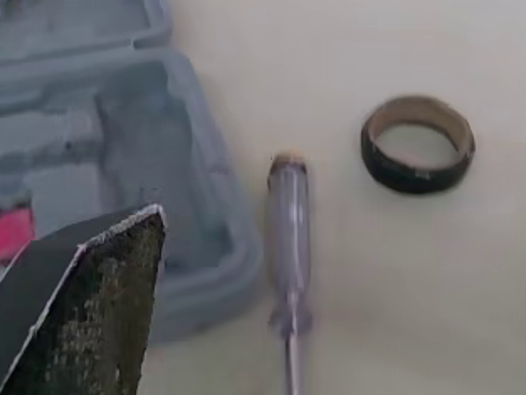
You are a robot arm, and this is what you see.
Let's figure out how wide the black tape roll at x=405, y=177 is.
0.041 metres.
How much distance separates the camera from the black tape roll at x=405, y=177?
0.226 metres.
